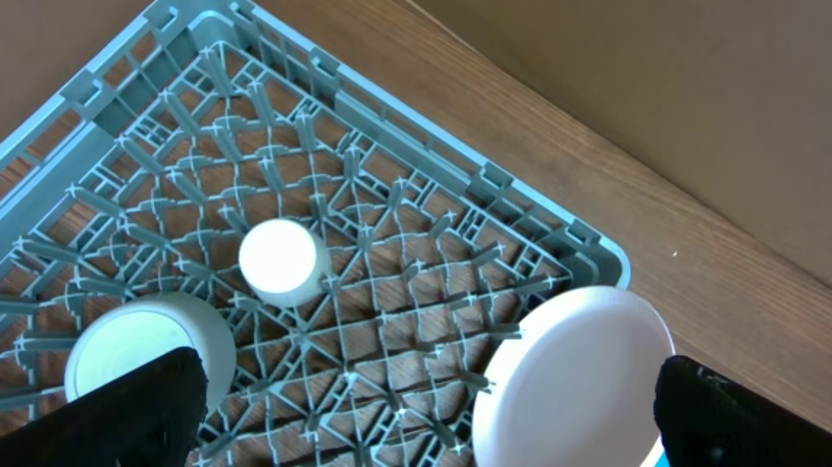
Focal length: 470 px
In this image, the closer of the grey rack located at (404, 221) and the cup to the gripper's fingertips is the cup.
For the plate located at (577, 372) to be centred across the width of the image, it must move to the left.
Toward the cup, the plate located at (577, 372) must move in the image in this vertical direction: up.
